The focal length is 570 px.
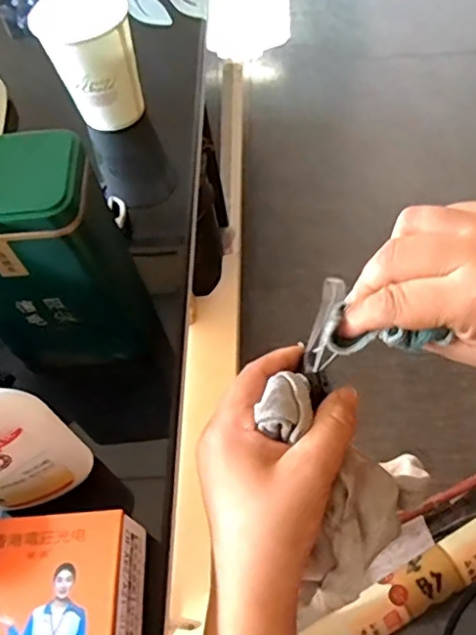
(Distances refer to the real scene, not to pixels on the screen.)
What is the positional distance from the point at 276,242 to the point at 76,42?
55.9cm

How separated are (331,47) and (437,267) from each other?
117.1 centimetres

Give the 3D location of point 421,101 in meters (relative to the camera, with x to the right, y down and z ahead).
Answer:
(0.372, -0.429, 1.141)

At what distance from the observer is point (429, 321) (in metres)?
0.258

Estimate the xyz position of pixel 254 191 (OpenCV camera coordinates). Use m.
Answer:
(0.035, -0.217, 1.025)

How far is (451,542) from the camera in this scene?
63.4 centimetres

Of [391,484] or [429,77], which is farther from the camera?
[429,77]

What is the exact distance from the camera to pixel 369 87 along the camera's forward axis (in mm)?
1183

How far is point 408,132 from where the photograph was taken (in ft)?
3.611

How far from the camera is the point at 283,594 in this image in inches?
10.18

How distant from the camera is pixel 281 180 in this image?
1.040 metres

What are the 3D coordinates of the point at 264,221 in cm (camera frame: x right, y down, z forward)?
(5.1, -16.2, 99.6)

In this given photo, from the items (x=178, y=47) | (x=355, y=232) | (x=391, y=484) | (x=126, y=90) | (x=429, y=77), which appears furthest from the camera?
(x=429, y=77)

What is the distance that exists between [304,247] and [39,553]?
0.753 metres

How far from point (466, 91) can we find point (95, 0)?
0.903m

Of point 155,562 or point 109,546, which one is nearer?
point 109,546

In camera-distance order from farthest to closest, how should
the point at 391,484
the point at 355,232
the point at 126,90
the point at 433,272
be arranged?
the point at 355,232 > the point at 126,90 > the point at 391,484 > the point at 433,272

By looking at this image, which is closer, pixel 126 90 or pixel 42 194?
pixel 42 194

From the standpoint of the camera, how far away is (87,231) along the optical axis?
0.310m

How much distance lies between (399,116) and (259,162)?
30.5 cm

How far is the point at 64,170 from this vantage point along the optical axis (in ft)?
0.956

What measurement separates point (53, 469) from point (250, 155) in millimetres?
858

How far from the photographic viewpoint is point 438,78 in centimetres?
117.5
